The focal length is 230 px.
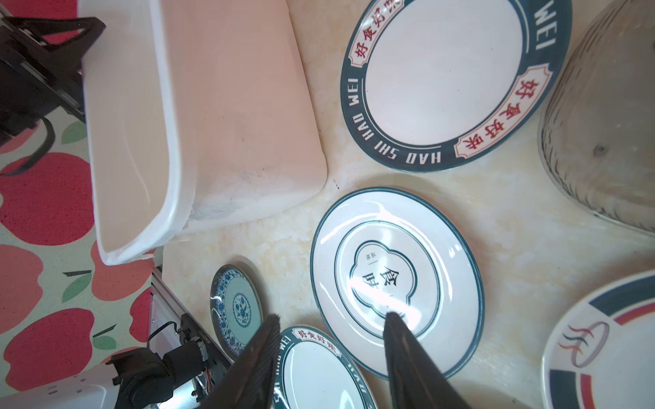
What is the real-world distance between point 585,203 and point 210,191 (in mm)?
271

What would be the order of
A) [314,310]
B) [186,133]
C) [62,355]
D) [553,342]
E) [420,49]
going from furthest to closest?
[62,355], [314,310], [420,49], [553,342], [186,133]

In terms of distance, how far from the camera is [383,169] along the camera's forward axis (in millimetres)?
247

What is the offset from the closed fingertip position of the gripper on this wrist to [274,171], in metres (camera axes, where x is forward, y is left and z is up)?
(0.123, 0.052, 0.075)

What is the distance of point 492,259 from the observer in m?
0.19

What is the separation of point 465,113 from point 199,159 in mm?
219

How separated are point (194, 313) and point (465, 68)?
622 mm

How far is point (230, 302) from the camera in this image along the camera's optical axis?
0.42m

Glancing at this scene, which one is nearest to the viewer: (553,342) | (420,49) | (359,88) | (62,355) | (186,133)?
(186,133)

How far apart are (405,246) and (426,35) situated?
0.630ft

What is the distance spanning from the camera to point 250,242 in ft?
1.25

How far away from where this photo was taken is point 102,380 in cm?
32.3

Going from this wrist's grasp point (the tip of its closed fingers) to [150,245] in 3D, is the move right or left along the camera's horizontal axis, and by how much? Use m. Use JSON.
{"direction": "left", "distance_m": 0.136}

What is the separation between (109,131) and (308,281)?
12.18 inches

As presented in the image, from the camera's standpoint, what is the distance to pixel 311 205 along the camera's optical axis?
305mm

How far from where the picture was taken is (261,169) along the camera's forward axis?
0.21 m

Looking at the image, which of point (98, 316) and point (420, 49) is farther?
point (98, 316)

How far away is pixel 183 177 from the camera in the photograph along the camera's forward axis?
144 millimetres

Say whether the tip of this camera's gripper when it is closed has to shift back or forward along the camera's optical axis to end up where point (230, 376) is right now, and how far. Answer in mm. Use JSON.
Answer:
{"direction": "back", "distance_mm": 32}

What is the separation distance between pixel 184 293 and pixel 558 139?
67.2cm

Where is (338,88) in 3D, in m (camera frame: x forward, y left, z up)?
(0.280, -0.012, 0.126)

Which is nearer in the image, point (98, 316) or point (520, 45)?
point (520, 45)

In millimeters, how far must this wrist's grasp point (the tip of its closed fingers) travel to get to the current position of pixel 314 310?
230

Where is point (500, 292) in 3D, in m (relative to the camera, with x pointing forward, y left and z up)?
(0.189, -0.143, -0.072)

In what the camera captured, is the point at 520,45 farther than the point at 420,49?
No

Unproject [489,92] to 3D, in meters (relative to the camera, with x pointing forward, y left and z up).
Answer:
(0.193, -0.135, 0.084)

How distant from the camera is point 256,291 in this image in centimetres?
36.5
